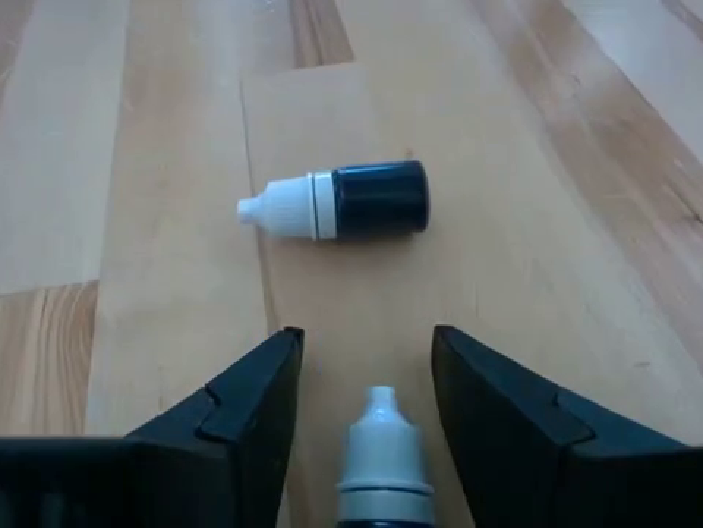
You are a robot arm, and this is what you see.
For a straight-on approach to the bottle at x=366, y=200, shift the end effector 0 millimetres left and 32 millimetres up.
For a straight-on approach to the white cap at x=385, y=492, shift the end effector 1 millimetre right and 12 millimetres down.
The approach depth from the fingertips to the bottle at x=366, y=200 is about 16 millimetres.
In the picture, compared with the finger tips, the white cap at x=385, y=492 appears lower.
